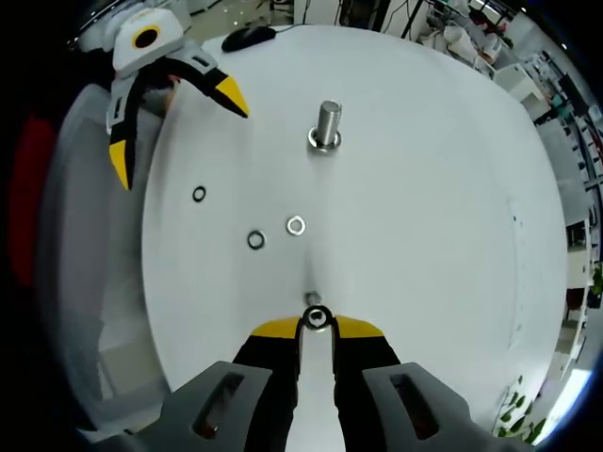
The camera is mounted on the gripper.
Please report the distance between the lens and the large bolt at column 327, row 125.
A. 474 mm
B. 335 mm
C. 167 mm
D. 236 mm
C.
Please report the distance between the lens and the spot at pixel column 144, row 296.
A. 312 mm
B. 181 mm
B.
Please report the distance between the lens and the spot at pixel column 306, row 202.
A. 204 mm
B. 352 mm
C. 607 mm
A.
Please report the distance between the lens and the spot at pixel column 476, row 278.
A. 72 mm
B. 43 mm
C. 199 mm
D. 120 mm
C.
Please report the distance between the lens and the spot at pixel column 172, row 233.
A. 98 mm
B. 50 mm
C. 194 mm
C.
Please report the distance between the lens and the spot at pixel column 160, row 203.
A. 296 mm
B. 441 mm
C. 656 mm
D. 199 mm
D.
